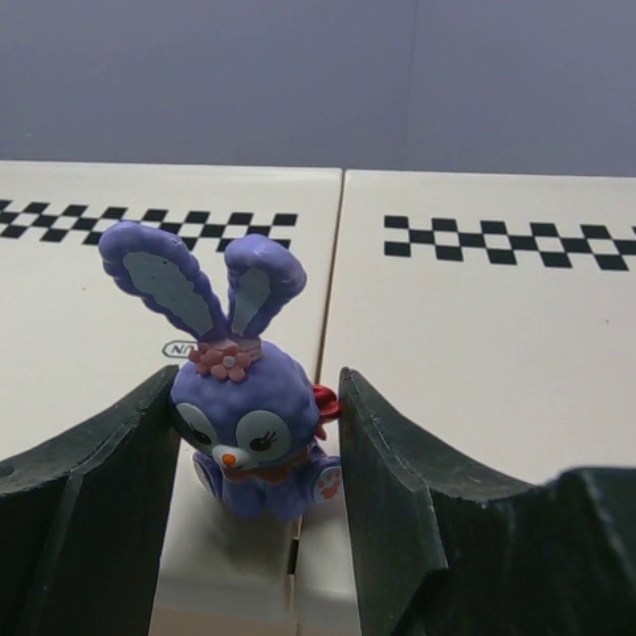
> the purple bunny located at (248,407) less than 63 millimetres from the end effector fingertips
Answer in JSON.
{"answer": true}
